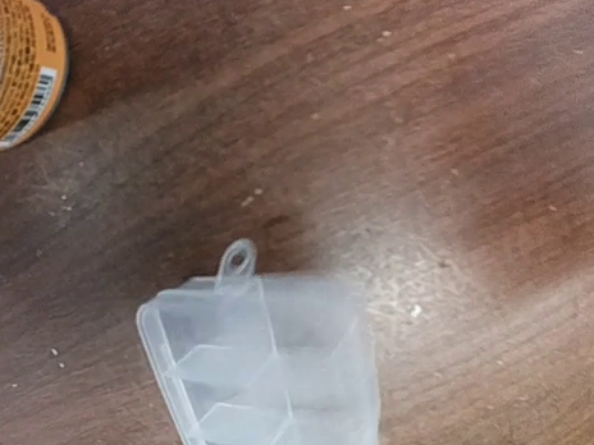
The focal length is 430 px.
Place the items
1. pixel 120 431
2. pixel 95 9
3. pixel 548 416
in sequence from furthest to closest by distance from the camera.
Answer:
pixel 548 416
pixel 120 431
pixel 95 9

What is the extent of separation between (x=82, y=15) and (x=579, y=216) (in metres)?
0.191

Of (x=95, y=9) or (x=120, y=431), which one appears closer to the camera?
(x=95, y=9)

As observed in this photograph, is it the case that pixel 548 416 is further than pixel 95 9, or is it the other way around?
pixel 548 416

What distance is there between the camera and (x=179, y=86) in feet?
0.404

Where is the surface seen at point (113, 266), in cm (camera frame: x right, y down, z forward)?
(-6.0, 1.4, 13.2)

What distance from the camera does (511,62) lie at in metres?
0.131

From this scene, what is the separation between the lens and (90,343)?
137mm

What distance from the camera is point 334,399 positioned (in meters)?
0.144

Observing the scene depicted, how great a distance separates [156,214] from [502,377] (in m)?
0.148

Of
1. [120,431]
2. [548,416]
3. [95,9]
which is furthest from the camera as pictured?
[548,416]

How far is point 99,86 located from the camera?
0.395ft

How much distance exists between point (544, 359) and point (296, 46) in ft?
0.515

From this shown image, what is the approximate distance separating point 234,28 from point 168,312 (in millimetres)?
93

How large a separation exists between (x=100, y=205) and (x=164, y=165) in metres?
0.025

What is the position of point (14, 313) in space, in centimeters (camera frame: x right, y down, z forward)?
(-10.3, 3.2, 13.2)

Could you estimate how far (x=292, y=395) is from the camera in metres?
0.141

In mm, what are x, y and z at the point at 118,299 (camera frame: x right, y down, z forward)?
(-60, 25, 135)

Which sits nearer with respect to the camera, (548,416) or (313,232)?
(313,232)

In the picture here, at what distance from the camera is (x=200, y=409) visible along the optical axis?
14.3 cm

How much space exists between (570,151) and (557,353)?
85mm

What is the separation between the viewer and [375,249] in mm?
140

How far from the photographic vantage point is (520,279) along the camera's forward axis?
0.148 m
